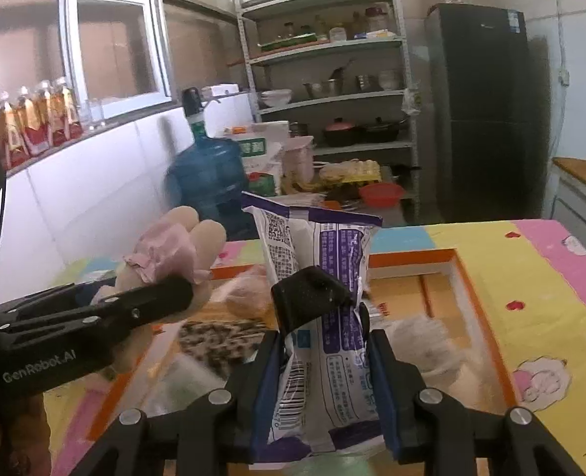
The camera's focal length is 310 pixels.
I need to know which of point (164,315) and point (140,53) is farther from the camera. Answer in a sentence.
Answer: Point (140,53) is deeper.
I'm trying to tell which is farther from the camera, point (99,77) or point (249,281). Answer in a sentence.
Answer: It's point (99,77).
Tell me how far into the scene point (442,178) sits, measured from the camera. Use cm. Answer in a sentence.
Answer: Its depth is about 181.0 centimetres.
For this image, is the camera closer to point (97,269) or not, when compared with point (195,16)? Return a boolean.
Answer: true
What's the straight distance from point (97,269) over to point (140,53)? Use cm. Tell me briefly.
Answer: approx 98.6 centimetres
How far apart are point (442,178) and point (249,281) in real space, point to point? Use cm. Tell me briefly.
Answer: Roughly 189.0 centimetres in a straight line.
